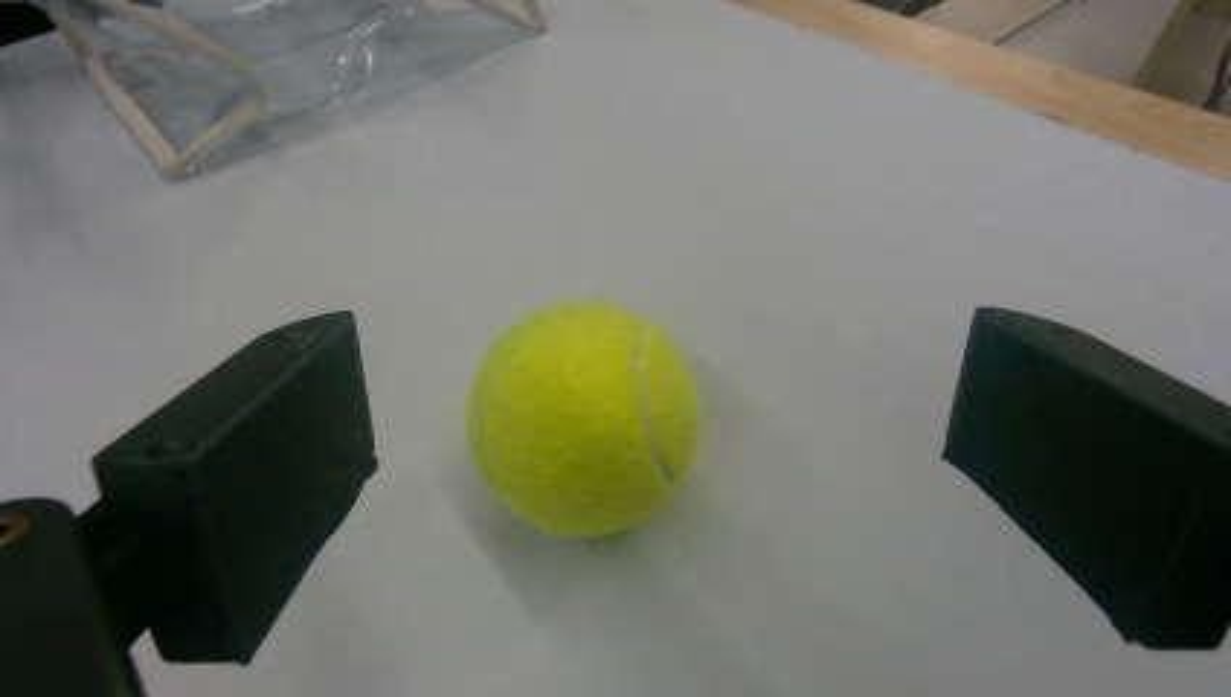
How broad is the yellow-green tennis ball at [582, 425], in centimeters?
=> roughly 6.1 cm
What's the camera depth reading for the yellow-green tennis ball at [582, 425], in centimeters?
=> roughly 15.3 cm
